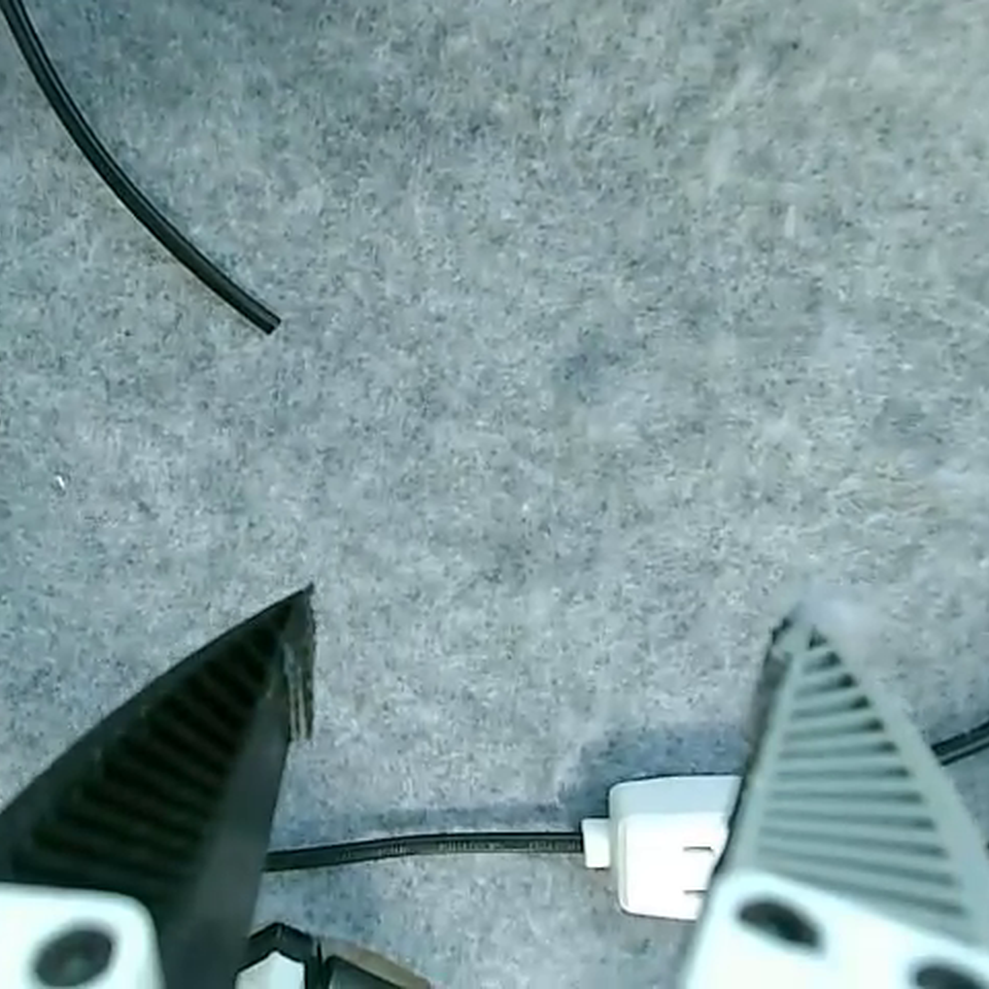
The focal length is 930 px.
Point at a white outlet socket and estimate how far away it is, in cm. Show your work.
Pixel: (662, 839)
Edge pixels: (660, 777), (660, 917)
Size in pixels = 917 - 777 = 140 px
True size ≈ 3.4 cm
Depth = focal length * true size / size in pixels = 930 * 3.4 / 140 = 22.6 cm
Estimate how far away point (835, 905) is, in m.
0.073
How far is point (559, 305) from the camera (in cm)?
23.8
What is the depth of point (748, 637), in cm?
23.6
